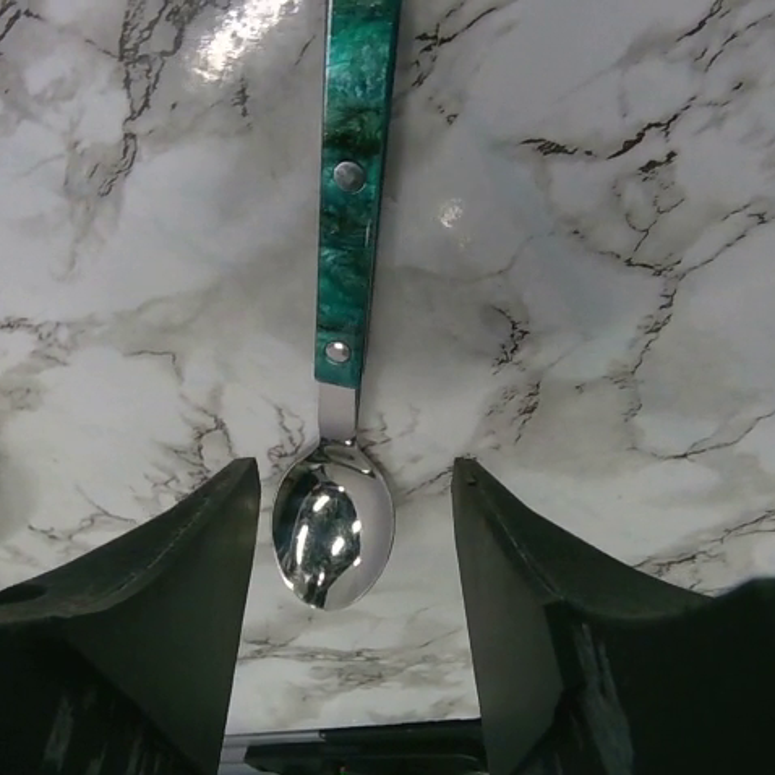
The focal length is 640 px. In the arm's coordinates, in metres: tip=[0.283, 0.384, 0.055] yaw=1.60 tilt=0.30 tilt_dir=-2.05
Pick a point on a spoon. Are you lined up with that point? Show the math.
Spoon: at (334, 509)
Going straight down, the gripper lands at: (393, 374)
Gap right in the picture ~ -0.015 m
Gap up in the picture ~ -0.048 m
Picture right, in the arm's axes = (cos(yaw), sin(yaw)) = (cos(1.60), sin(1.60)) = (-0.029, 1.000)
Picture up, in the arm's axes = (-sin(yaw), cos(yaw)) = (-1.000, -0.029)
Move = gap right * picture right + gap up * picture up = -0.015 * (-0.029, 1.000) + (-0.048) * (-1.000, -0.029) = (0.048, -0.014) m
Goal = tip + move = (0.283, 0.384) + (0.048, -0.014) = (0.331, 0.370) m
Distance to move = sqrt(0.048**2 + (-0.014)**2) = 0.050 m
Lined up (within 0.02 m)? 0.050 >= 0.02, so no
